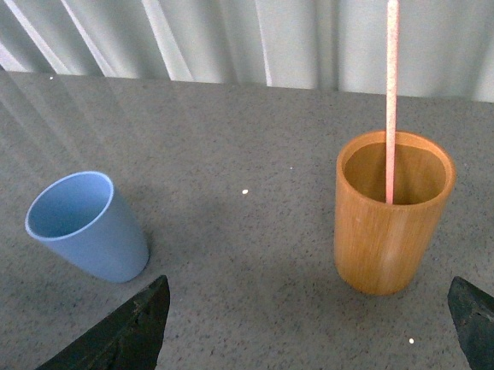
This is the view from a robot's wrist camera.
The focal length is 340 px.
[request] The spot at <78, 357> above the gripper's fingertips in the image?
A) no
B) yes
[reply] A
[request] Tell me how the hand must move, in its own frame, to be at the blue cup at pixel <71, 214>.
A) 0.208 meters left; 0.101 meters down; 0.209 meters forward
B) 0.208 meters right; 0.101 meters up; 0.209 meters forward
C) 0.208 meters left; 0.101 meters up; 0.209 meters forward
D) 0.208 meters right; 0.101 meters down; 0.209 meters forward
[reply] A
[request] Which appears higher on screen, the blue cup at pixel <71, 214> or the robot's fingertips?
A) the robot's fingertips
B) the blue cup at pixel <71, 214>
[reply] B
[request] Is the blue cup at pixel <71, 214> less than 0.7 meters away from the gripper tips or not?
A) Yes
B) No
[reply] A
